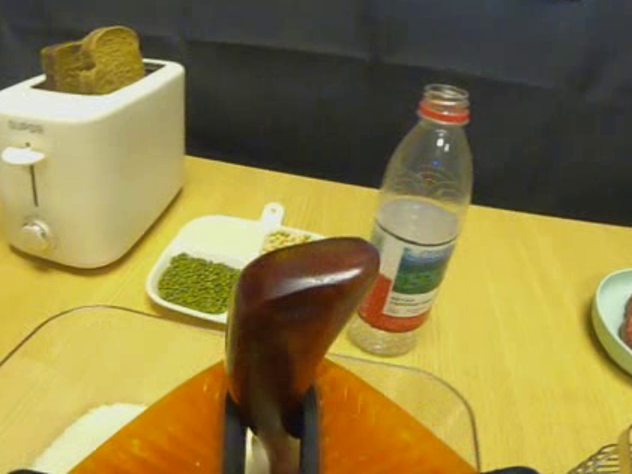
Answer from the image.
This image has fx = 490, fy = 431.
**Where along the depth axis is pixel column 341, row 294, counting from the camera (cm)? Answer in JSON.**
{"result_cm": 9.0}

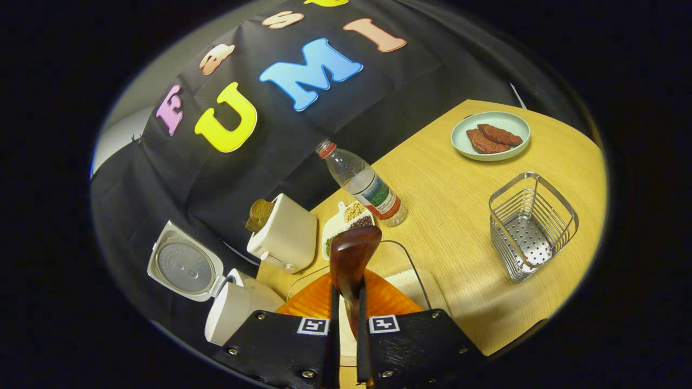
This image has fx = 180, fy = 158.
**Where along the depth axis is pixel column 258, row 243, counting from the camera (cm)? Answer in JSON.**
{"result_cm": 37.8}

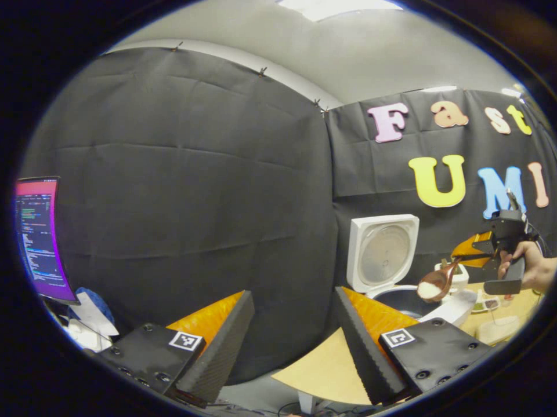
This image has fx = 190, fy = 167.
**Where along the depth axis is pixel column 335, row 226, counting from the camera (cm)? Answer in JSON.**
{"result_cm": 121.6}

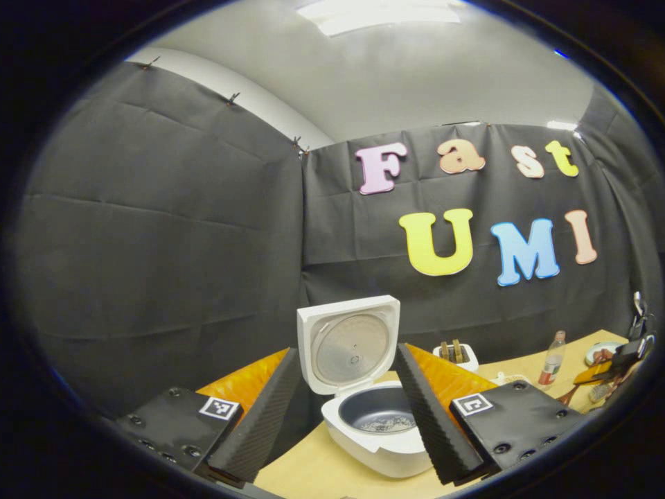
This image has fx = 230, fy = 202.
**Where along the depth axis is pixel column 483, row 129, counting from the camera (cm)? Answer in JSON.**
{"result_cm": 89.1}

